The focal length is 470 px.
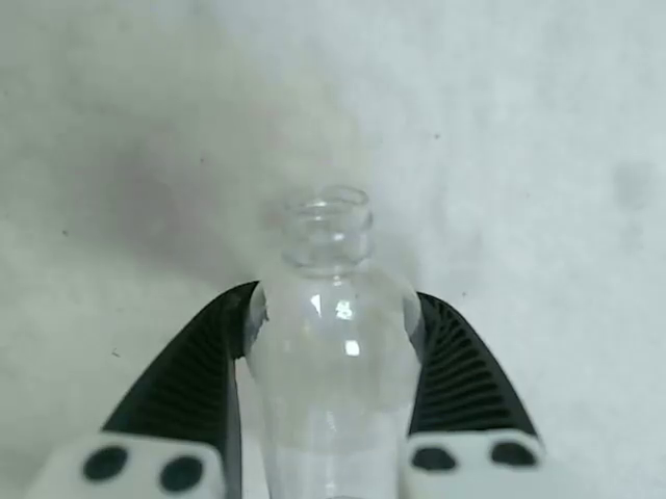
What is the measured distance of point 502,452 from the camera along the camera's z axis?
0.078m

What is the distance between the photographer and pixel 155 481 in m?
0.070

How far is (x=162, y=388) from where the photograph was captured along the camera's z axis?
0.094 m

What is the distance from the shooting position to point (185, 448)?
0.077m

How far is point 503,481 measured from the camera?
0.072 m

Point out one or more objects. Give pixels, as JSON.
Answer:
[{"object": "uncapped bottle", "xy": [328, 353]}]

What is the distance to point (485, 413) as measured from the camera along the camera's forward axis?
0.089m

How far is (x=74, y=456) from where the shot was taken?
74 mm

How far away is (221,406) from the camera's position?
0.091 meters
